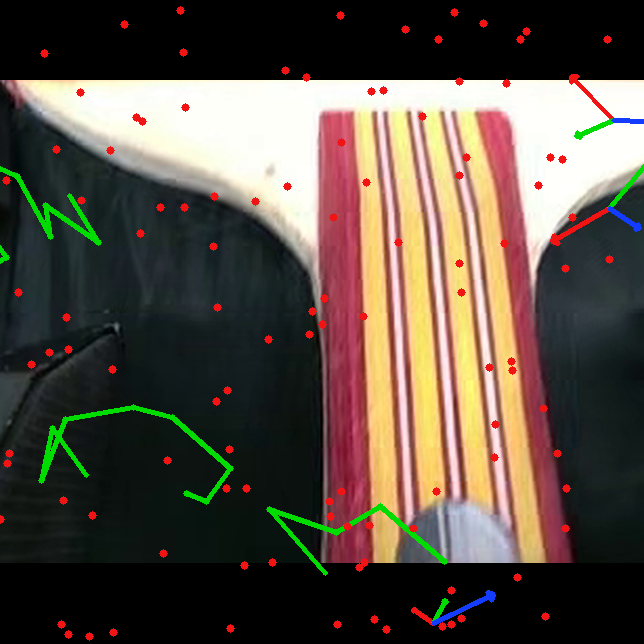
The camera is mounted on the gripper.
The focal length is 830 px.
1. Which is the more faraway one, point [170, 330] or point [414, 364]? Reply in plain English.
Point [170, 330] is more distant.
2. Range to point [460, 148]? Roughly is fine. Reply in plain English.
0.10 m.
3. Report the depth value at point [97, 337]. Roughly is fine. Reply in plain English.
About 0.09 m from the camera.
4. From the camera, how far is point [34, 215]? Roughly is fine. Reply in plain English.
0.12 m from the camera.
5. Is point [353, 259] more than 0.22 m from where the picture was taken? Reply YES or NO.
NO.
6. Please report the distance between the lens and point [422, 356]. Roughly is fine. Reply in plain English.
Point [422, 356] sits about 0.09 m away.
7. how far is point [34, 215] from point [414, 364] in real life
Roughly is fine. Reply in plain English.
roughly 0.06 m
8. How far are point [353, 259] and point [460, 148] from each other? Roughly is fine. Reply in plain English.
I get 0.02 m.
